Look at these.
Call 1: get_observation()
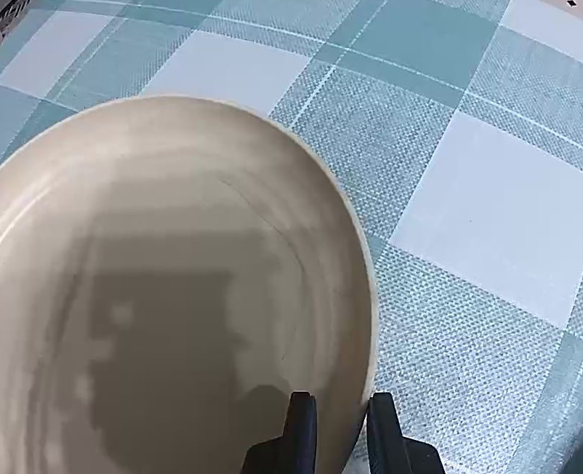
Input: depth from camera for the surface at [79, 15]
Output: 291 mm
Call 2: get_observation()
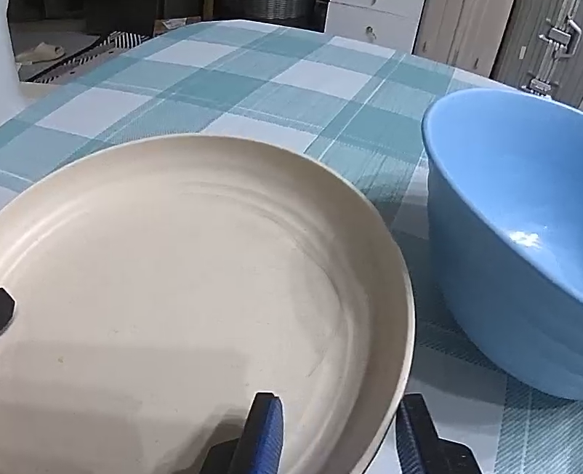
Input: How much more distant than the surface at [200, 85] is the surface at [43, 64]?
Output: 1393 mm
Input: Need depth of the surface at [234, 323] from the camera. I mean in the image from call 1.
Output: 170 mm
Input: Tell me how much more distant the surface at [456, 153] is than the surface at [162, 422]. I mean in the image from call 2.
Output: 62 mm
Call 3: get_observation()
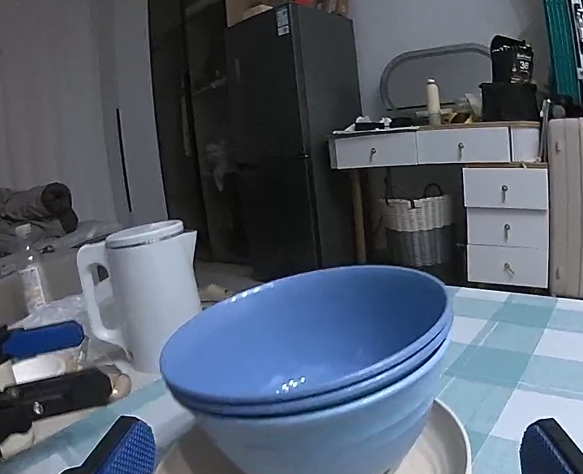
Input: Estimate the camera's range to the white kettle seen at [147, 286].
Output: 733 mm
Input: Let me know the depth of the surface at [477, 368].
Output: 434 mm
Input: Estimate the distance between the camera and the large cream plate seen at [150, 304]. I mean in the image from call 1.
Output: 179 mm
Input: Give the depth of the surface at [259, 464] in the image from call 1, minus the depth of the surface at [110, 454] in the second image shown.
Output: -51 mm
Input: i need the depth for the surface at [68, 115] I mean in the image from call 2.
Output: 361 mm
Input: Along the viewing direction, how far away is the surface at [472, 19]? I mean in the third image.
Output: 2175 mm
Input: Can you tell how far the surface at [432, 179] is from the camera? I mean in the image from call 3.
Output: 2345 mm
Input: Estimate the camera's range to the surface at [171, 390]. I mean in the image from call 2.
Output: 155 mm
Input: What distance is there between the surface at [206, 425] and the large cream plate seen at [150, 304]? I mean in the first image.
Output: 55 mm
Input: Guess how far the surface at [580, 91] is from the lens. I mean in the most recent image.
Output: 1505 mm
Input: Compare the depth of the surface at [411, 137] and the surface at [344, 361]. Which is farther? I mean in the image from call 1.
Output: the surface at [411, 137]
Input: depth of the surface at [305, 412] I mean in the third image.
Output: 192 mm
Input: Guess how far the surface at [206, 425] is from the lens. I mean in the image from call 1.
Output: 158 mm
